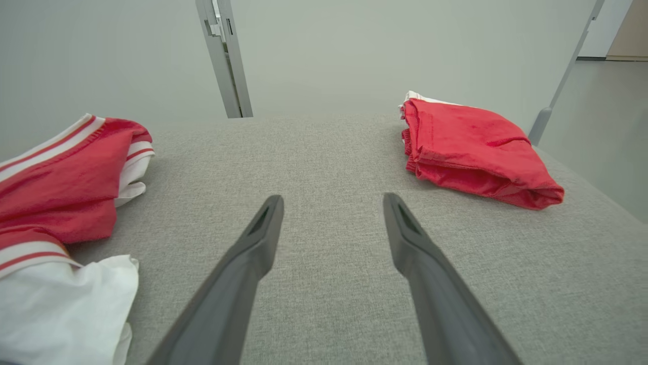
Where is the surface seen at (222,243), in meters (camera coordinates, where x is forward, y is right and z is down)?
(0.212, -0.085, 0.053)

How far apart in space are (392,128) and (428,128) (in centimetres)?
10.4

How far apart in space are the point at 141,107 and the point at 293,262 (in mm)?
772

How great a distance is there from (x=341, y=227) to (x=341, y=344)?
9.1 cm

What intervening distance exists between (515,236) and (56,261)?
1.134 ft

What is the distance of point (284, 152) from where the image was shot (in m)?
0.32

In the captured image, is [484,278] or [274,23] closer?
[484,278]

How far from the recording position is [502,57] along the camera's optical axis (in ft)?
2.31

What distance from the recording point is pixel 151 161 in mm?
315

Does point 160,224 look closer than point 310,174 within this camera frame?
Yes

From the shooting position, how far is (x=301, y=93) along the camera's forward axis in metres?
0.73

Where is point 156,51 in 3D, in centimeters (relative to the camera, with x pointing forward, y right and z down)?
(63.3, -43.2, -33.5)

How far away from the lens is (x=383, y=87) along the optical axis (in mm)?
734

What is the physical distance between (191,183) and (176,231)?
6.8 cm

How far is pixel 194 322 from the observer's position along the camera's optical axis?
0.189ft

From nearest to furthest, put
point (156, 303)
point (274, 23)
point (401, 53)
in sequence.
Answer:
point (156, 303), point (274, 23), point (401, 53)

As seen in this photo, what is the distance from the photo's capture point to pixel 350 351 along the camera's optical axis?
15.5cm

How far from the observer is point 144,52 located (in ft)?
2.07

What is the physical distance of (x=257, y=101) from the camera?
2.398 ft

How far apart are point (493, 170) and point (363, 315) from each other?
17.4 centimetres

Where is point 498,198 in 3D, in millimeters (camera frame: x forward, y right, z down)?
(245, 175, 18)

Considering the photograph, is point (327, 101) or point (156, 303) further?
point (327, 101)

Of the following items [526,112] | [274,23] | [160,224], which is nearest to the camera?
[160,224]
